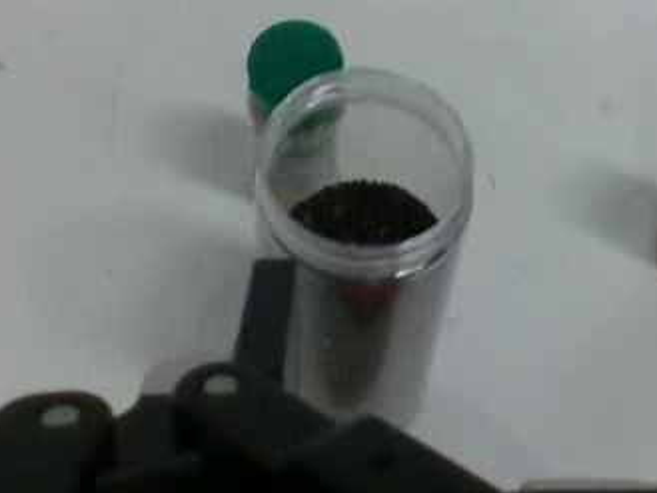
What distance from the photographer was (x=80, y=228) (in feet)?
1.729

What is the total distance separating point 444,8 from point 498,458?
0.224 metres

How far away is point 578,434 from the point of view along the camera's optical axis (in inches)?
19.35

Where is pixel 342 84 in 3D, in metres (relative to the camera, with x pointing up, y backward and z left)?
(0.048, -0.354, -0.004)

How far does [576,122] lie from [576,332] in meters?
0.105

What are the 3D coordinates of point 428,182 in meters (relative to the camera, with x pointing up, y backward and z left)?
(0.019, -0.360, -0.030)

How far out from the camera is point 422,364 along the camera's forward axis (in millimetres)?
447

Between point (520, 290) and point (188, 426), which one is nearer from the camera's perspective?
point (188, 426)

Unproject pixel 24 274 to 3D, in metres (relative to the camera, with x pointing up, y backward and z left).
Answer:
(-0.011, -0.517, 0.127)

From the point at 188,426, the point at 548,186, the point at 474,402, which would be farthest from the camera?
the point at 548,186

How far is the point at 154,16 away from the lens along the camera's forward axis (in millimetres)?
577

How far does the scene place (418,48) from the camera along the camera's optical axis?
1.881 feet

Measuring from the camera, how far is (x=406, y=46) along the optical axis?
57.4 centimetres

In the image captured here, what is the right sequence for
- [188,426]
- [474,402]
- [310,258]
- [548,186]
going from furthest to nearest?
[548,186] → [474,402] → [310,258] → [188,426]

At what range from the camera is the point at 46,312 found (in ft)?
1.673

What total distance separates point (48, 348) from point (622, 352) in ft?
0.776

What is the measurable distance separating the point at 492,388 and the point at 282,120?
0.197m

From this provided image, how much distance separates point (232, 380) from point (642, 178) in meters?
0.432

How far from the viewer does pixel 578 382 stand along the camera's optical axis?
0.501m

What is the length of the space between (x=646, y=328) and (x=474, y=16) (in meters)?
0.175

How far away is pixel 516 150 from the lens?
54.9 cm

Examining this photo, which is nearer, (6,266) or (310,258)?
(310,258)

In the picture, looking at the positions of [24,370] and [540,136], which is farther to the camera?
[540,136]
